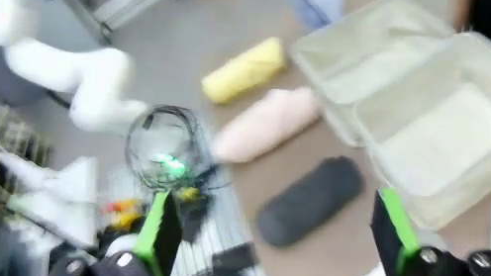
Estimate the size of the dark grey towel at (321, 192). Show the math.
Actual span ≈ 21.0 cm
Edge pixels: (261, 238), (357, 166)
Span in pixels = √((357 − 261)² + (238 − 166)²) = 120 px
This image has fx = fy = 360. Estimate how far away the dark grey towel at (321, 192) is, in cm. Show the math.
Distance from the camera = focal length × actual span ÷ span in pixels = 360 × 21.0 ÷ 120 = 63.0 cm
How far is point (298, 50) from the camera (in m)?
0.77
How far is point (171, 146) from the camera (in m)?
1.03
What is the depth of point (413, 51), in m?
0.80
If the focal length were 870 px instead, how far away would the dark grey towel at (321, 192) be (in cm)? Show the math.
Distance from the camera = focal length × actual span ÷ span in pixels = 870 × 21.0 ÷ 120 = 152.2 cm
